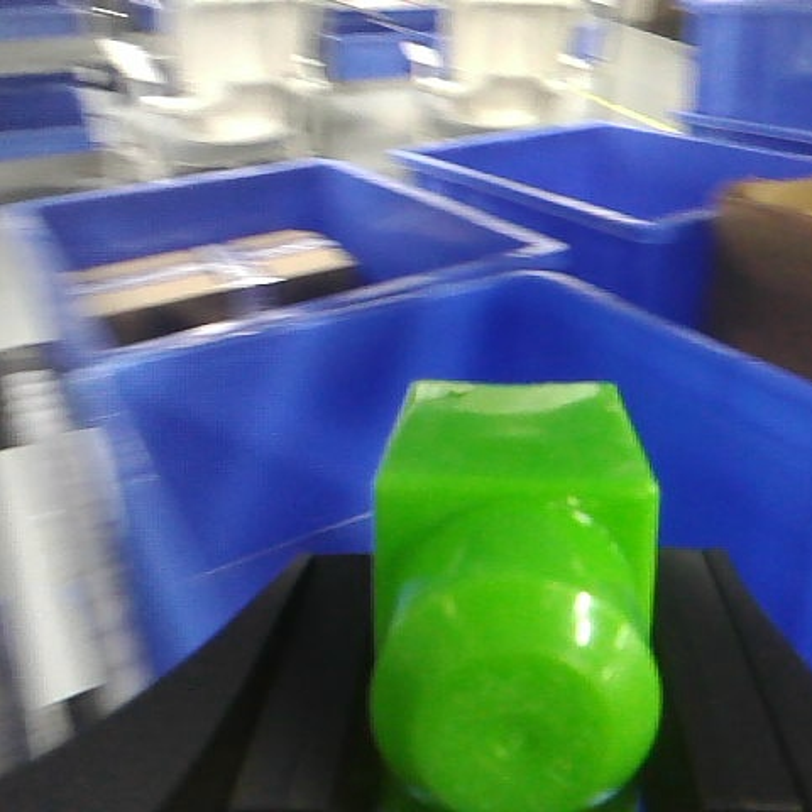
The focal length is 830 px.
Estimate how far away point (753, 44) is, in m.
1.052
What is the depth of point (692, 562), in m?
0.106
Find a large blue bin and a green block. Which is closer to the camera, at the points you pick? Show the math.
Large blue bin: pixel (623, 193), depth: about 111.4 cm
Green block: pixel (515, 694), depth: about 7.9 cm
Depths: 7.9 < 111.4
Closer: green block
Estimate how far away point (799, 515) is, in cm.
43.6
